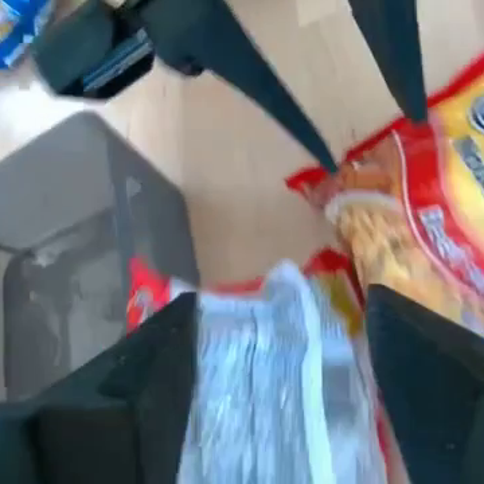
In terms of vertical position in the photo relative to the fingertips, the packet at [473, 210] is further up.
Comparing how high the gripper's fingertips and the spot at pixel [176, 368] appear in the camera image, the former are higher.
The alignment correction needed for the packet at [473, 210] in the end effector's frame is 0.09 metres right and 0.01 metres up.
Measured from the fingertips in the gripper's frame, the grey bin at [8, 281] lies 0.19 metres left, 0.09 metres down and 0.22 metres forward.
